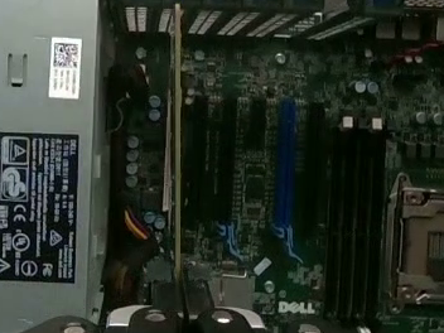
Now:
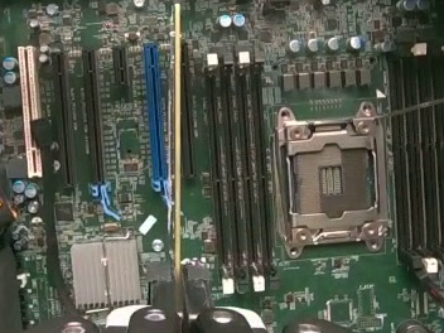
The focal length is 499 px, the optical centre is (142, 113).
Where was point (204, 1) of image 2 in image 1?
[340, 66]
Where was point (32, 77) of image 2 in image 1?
[175, 117]
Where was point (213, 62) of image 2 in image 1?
[348, 125]
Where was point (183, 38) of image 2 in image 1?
[316, 97]
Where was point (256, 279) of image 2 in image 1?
[360, 330]
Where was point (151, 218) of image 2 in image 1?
[266, 261]
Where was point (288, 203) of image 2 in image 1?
[396, 262]
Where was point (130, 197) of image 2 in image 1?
[249, 238]
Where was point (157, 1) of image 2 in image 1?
[296, 60]
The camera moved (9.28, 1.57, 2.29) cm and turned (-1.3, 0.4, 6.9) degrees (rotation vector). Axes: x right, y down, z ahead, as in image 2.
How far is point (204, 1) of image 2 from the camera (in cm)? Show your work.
Same point in image 1: (340, 66)
Lens distortion: small
With the camera's turn undone = (340, 66) rotated by (1.3, -0.4, -6.9) degrees = (329, 31)
Parallax in x = 329 - 204 = 125 px
Pixels from centre = 329 - 142 = 187 px
Depth = (focal length * move right - pixels from centre * move ahead) / parallax = (499 * 9.28 - 187 * 2.29) / 125 = (4630.72 - 428.23) / 125 = 4202.49 / 125 = 33.6 cm
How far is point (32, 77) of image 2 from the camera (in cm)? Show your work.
Same point in image 1: (175, 117)
Lens distortion: small
With the camera's turn undone = (175, 117) rotated by (1.3, -0.4, -6.9) degrees = (171, 102)
Parallax in x = 171 - 32 = 139 px
Pixels from centre = 171 - 142 = 29 px
Depth = (focal length * move right - pixels from centre * move ahead) / parallax = (499 * 9.28 - 29 * 2.29) / 139 = (4630.72 - 66.41) / 139 = 4564.31 / 139 = 32.8 cm
